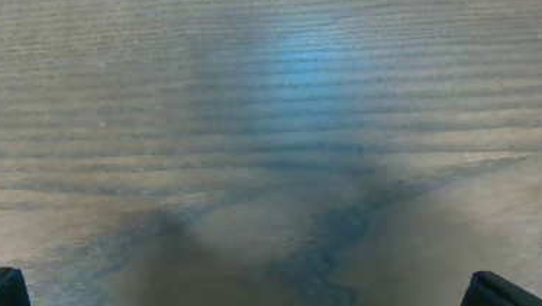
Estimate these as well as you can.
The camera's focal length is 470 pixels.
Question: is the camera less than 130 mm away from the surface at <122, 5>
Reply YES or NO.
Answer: NO

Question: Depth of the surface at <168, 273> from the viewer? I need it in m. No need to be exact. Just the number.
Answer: 0.17

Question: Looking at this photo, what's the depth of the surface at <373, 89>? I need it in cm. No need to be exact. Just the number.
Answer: 21

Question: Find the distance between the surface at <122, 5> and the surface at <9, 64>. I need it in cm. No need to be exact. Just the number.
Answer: 6

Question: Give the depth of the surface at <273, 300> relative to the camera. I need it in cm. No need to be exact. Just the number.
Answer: 17

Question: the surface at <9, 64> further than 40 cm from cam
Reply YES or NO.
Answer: NO

